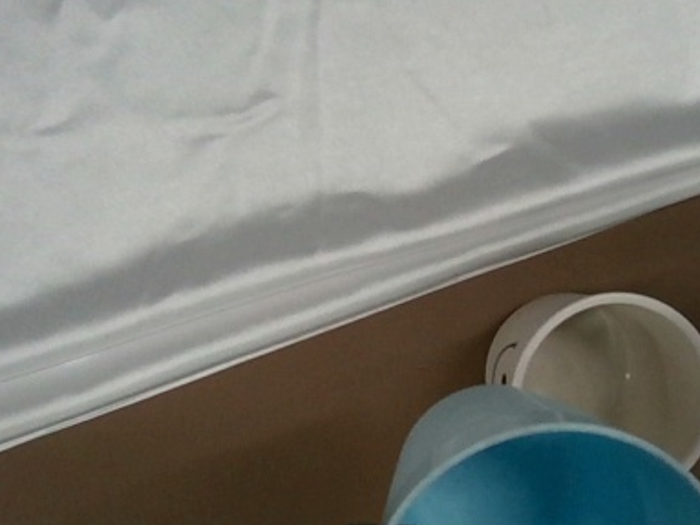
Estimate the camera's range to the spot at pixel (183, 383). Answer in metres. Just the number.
0.38

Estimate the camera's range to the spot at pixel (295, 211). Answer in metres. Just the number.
0.37

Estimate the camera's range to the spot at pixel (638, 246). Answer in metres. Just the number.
0.38

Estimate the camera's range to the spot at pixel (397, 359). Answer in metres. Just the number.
0.38

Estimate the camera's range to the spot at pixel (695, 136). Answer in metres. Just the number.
0.37

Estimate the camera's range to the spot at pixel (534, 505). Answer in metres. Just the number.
0.21

